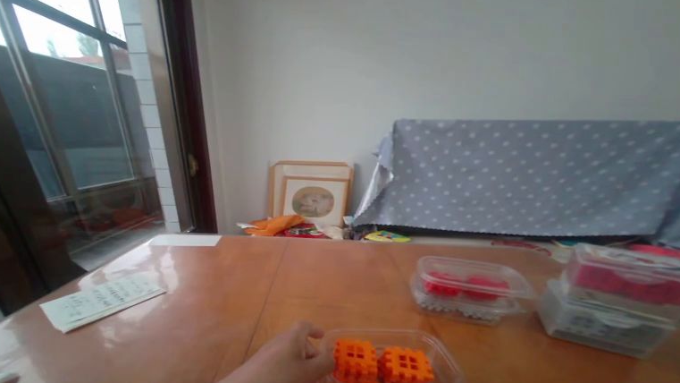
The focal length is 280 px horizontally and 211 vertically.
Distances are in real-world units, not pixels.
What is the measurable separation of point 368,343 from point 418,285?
0.618ft

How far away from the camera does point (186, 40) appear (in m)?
1.277

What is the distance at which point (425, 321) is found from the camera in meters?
0.509

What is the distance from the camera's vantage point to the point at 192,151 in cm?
137.6

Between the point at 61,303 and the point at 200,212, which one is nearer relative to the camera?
the point at 61,303

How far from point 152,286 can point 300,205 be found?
1208mm

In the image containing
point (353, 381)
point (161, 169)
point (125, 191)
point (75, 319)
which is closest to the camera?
point (353, 381)

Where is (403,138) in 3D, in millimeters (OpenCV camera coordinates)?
(270, -304, 1420)

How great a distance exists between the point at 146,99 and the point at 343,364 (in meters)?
1.619

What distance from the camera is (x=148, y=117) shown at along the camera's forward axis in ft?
4.416

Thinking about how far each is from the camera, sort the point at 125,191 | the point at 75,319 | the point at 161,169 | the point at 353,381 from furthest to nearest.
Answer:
the point at 125,191 → the point at 161,169 → the point at 75,319 → the point at 353,381

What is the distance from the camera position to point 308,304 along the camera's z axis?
51.7 centimetres

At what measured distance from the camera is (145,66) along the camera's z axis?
1.284m

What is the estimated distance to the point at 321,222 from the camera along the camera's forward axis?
5.220ft

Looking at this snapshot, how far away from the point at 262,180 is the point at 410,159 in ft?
2.712

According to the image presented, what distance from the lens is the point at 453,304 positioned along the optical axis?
1.738 ft

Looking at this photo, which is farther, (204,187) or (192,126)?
(204,187)

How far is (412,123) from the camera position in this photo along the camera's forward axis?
140.0 centimetres

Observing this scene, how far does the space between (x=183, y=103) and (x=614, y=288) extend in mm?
1570

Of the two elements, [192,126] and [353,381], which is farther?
[192,126]

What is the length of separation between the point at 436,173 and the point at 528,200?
506mm

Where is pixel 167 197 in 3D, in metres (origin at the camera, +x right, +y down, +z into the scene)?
(-0.985, 0.037, 1.504)

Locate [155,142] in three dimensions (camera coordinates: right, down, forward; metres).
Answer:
(-0.948, -0.333, 1.398)
